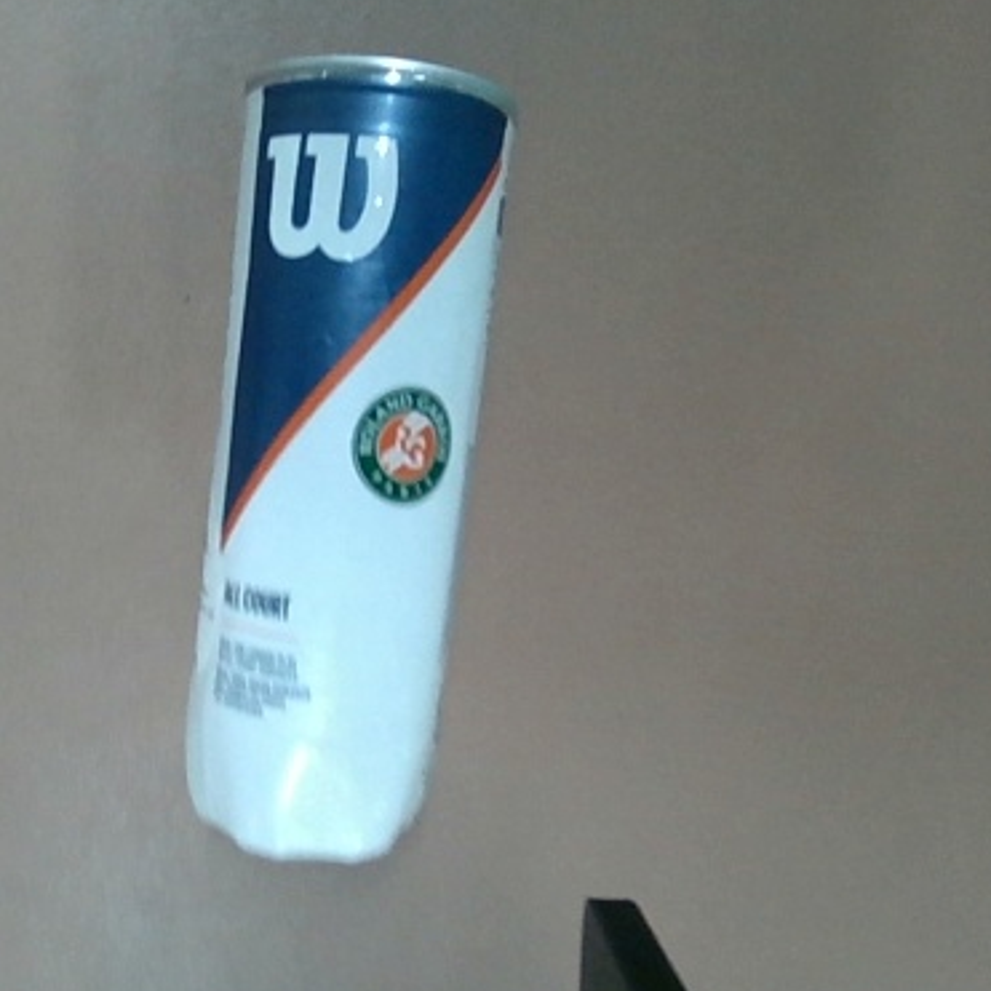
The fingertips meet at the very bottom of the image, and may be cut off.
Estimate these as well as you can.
The hand-frame displacement from the fingertips to the can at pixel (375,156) is 1.8 cm to the right, 15.5 cm up and 10.5 cm forward.
